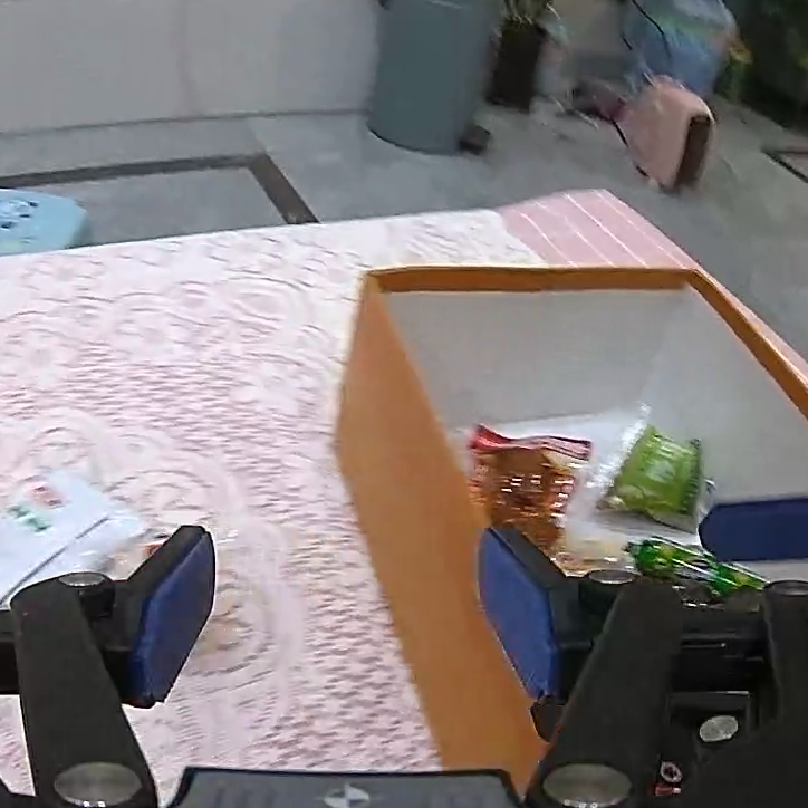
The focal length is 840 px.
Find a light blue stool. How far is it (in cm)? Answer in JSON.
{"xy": [8, 225], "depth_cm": 105.2}
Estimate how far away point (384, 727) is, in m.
0.331
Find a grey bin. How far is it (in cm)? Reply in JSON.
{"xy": [432, 58], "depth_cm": 163.7}
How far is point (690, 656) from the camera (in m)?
0.087
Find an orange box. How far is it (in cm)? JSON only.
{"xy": [398, 493], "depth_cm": 36.1}
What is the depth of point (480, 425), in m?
0.462
